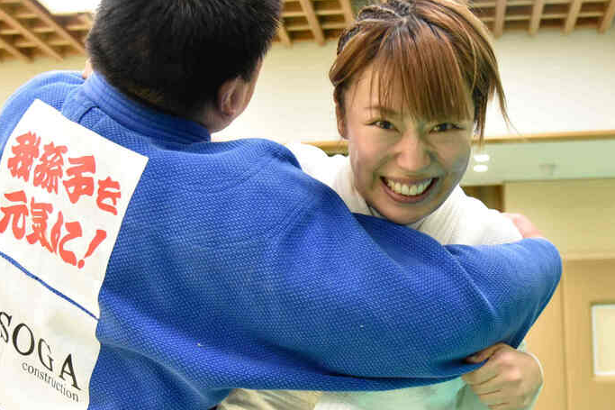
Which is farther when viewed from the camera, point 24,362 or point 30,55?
point 30,55

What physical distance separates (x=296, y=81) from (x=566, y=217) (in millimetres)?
2226

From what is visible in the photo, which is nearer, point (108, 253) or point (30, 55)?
point (108, 253)

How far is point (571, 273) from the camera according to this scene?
466 centimetres

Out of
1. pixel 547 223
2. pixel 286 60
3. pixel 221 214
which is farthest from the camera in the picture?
pixel 547 223

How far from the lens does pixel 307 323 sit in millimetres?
733

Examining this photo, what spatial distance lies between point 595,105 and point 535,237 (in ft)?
9.99

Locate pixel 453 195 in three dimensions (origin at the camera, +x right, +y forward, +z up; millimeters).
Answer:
(203, 1023, 12)

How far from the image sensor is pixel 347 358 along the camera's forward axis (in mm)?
756

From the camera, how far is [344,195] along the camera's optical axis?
0.99 metres

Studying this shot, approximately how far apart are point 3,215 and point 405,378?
0.50 meters

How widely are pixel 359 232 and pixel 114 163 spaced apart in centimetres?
27

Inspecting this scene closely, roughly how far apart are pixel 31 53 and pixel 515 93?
261 centimetres

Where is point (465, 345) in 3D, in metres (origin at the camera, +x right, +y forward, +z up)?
(0.17, 0.78, -0.15)

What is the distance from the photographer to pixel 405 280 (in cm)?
75

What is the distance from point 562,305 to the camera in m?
4.61

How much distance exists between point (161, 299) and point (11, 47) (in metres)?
3.57

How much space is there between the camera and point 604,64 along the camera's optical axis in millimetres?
3693

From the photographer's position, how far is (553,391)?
4.51 metres

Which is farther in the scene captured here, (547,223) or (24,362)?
(547,223)

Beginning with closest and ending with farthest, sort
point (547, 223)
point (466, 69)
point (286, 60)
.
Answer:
point (466, 69)
point (286, 60)
point (547, 223)

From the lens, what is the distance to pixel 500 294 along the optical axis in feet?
2.57

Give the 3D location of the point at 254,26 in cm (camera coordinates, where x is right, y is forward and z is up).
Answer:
(-6, 82, 20)
